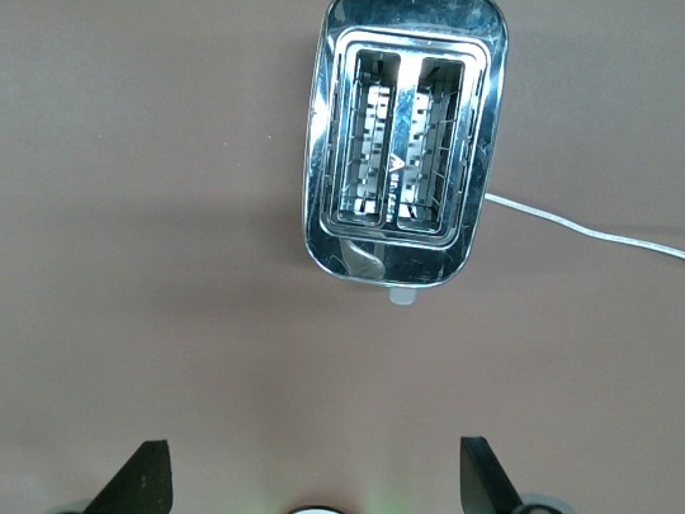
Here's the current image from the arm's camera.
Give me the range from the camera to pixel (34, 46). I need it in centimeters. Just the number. 58.4
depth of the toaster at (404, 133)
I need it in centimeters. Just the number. 40.4
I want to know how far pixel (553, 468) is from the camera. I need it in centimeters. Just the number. 66.4
